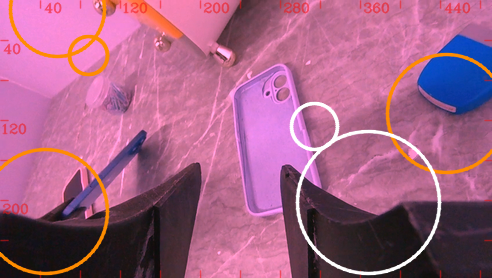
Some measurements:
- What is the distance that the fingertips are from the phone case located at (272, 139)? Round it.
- 11 cm
